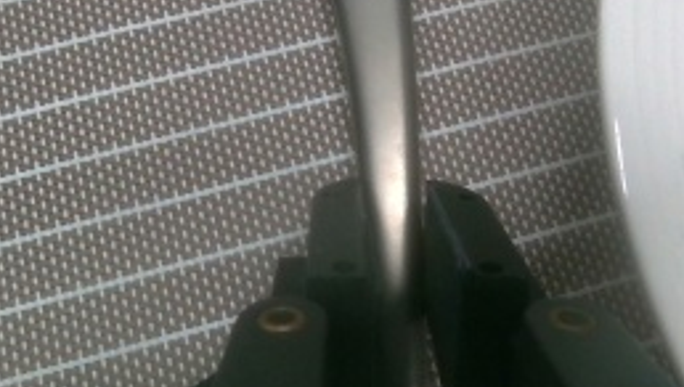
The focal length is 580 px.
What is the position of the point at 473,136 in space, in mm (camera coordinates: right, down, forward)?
(27, -12, 118)

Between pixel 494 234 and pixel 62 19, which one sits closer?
pixel 494 234

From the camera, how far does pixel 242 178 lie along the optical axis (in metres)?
0.115

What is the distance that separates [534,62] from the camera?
122mm

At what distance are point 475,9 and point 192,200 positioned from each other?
7.2 centimetres

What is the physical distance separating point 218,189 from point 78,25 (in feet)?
0.153

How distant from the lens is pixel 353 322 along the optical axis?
0.076m

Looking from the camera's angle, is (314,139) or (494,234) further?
(314,139)

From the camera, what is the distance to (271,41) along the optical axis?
4.74 inches

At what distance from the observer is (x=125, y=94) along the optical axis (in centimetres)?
11.7

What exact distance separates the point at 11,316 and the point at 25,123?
38 mm

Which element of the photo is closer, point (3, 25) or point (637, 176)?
point (637, 176)

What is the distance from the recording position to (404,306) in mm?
92

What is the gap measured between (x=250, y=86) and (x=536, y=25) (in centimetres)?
6.2

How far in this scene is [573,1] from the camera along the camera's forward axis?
4.92 inches

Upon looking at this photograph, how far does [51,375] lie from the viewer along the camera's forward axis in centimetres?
10.6

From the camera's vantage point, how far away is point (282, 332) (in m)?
0.069

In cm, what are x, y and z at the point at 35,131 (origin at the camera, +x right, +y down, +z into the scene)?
(-6.2, -1.3, 11.5)

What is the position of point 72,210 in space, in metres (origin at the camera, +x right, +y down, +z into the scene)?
(-0.053, 0.003, 0.112)

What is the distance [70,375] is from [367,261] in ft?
0.215
